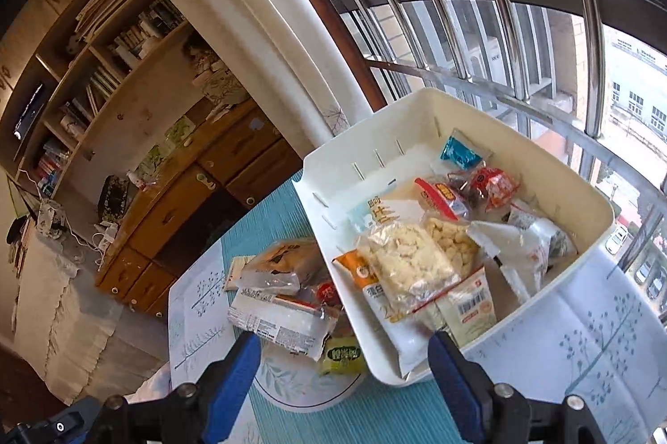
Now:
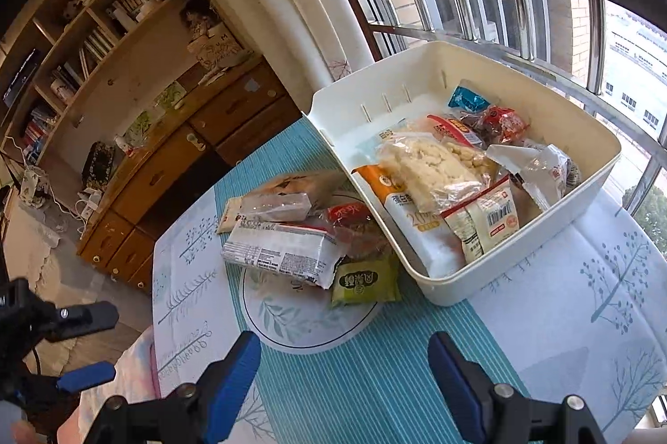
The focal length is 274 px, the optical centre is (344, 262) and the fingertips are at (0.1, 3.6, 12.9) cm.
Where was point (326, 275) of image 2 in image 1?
[315, 349]
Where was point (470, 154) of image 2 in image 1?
[451, 231]
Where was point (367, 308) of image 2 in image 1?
[352, 378]
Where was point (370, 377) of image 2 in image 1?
[354, 438]
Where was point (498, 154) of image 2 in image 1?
[479, 232]
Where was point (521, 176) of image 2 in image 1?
[500, 259]
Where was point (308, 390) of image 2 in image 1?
[303, 443]
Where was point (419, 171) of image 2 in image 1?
[391, 267]
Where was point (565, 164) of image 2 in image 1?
[547, 243]
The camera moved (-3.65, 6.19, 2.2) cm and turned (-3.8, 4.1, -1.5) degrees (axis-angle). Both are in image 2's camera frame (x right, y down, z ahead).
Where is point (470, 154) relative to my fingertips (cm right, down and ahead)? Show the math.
In image 1: (451, 231)
Lens distortion: too large to triangulate
Depth ≈ 23.3 cm
Right of the camera ≈ 12.3 cm
Down from the camera ≈ -10.6 cm
Offset = (right, down, depth) - fingertips = (12.3, -10.6, 23.3) - (0.1, 3.6, 12.9) = (12.2, -14.2, 10.4) cm
If I closed now, would that point be between the fingertips? no
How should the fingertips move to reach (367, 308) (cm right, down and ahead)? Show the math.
In image 1: (352, 378)
Lens distortion: too large to triangulate
Depth ≈ 26.4 cm
Right of the camera = (x - centre x) * depth / focal length = (367 - 344) * 26.4 / 274 = 2.2 cm
Down from the camera = (y - centre y) * depth / focal length = (308 - 262) * 26.4 / 274 = 4.4 cm
Offset = (right, down, depth) - fingertips = (2.2, 4.4, 26.4) - (0.1, 3.6, 12.9) = (2.1, 0.8, 13.5) cm
If I closed now, would that point be between the fingertips? no
